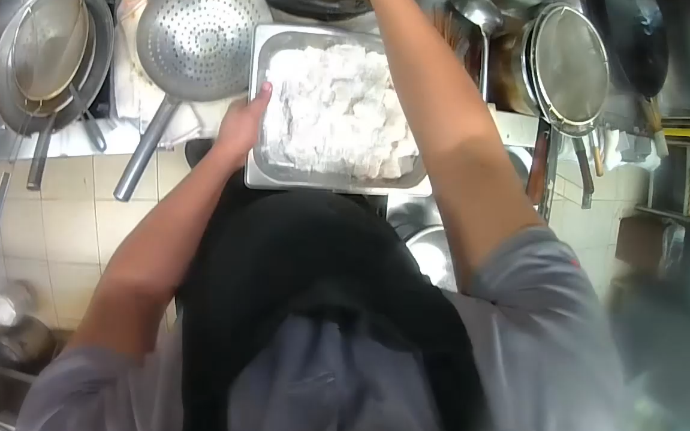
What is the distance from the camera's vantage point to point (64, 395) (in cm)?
18.6

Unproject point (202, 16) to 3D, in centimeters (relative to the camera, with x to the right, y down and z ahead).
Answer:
(-26.4, -39.1, 60.5)

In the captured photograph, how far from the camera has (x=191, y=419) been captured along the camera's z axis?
7.34 inches

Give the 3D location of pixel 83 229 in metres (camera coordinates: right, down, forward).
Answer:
(-1.108, 0.075, 1.290)

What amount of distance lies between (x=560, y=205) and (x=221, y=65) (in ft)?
6.263

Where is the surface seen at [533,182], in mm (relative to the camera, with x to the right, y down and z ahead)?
(348, -54, 609)

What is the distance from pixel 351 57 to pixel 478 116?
314 mm

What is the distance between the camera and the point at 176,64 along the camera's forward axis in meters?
0.610

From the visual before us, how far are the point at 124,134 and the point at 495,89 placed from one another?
82.0 cm

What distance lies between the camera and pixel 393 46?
0.410 metres

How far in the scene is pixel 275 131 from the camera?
609mm

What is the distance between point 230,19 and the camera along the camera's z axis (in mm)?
623

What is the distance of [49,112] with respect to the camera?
0.527 m

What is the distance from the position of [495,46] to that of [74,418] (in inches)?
36.73

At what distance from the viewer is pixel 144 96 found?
59.9 cm

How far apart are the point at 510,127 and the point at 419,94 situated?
20.50 inches

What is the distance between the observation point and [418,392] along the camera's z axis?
0.212 meters
